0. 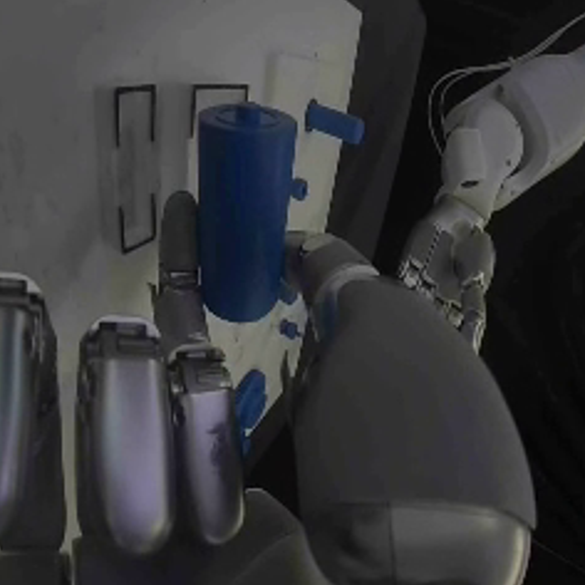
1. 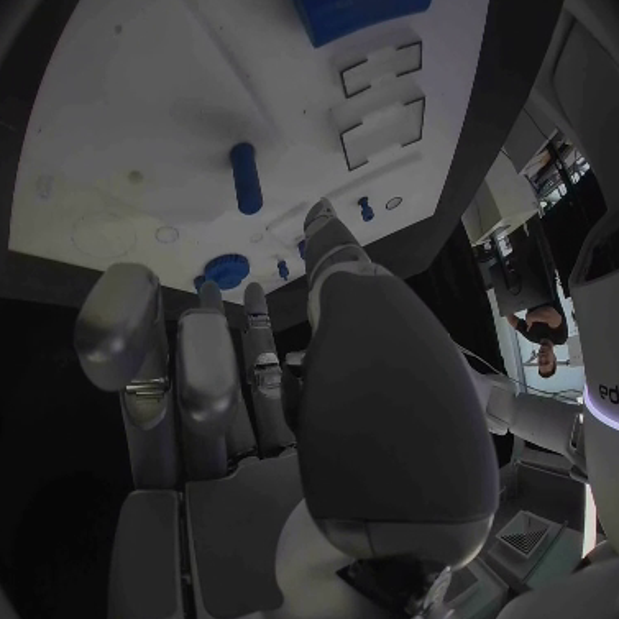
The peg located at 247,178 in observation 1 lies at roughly 123mm from the camera.
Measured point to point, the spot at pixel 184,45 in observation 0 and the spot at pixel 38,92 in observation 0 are 72mm apart.
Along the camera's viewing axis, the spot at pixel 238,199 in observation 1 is 123mm out.
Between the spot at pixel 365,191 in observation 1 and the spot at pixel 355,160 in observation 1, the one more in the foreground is the spot at pixel 355,160 in observation 1.
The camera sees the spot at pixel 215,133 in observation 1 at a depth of 112mm.
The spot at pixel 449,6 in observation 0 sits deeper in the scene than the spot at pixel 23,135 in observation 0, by 953mm.
